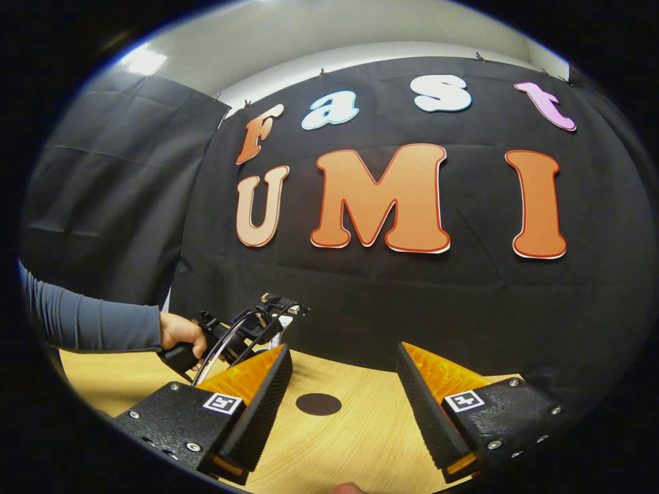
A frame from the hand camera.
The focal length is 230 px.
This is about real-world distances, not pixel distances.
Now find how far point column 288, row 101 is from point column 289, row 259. 80.2 cm
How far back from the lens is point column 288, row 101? 77.6 cm
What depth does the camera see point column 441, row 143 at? 43.1 cm
